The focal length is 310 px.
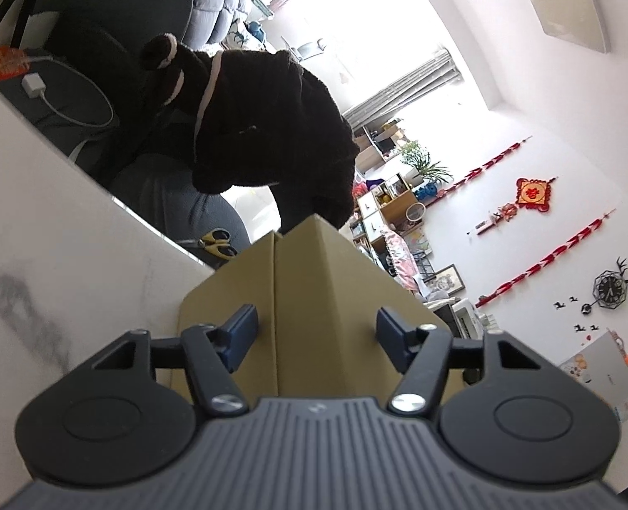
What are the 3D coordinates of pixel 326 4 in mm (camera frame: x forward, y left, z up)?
(3181, -163, 3379)

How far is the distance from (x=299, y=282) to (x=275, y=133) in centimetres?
61.6

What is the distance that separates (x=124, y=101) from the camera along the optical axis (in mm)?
662

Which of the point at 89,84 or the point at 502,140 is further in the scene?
the point at 502,140

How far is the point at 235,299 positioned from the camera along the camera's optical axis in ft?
0.607

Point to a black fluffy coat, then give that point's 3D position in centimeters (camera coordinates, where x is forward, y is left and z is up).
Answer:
(266,124), at (67.0, 11.2, 30.2)

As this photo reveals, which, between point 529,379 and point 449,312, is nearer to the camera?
point 529,379

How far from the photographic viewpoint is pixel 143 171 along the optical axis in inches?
26.63

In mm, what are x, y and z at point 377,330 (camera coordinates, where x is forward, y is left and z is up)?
(142, -30, -36)

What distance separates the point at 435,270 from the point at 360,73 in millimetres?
3077

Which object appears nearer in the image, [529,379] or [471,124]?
[529,379]

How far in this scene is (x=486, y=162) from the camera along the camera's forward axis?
2.843 metres

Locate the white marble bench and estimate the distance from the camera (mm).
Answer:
(57, 249), 165 mm

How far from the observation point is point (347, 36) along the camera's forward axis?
3.503 metres

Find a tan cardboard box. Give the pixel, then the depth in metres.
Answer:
(324, 299), 0.143 metres

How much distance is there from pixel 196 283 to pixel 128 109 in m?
0.707

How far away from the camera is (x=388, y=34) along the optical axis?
3.451m

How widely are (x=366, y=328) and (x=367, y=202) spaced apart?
132.49 inches

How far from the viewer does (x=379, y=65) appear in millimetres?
3804

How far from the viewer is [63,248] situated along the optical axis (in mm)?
170

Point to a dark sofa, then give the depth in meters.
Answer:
(107, 32), 0.534 meters
